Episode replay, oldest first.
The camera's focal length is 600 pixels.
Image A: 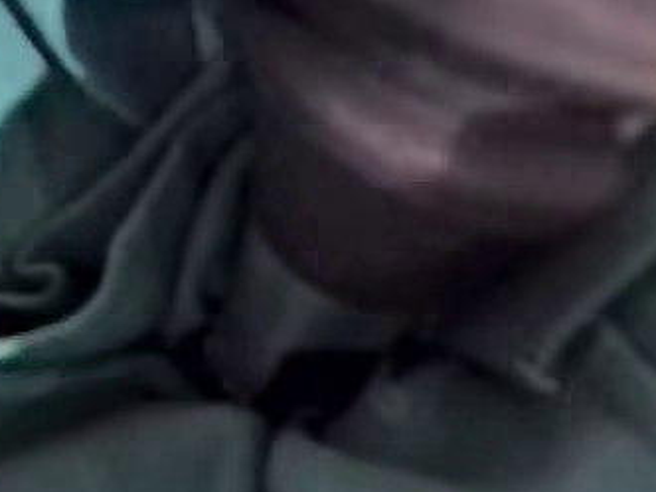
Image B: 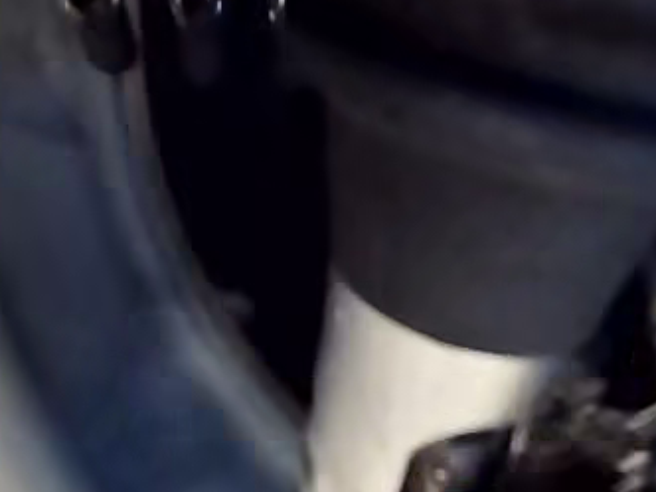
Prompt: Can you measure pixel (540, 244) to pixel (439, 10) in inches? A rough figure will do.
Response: 1 inch.

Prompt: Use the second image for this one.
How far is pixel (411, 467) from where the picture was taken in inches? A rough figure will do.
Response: 3 inches.

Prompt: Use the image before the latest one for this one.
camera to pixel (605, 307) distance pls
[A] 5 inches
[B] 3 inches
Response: B

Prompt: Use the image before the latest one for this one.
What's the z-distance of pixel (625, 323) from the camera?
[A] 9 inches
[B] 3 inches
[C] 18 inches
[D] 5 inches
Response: B

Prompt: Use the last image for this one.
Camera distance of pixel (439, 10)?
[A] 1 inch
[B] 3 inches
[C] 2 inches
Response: C

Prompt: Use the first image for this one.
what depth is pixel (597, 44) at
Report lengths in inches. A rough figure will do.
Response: 2 inches.

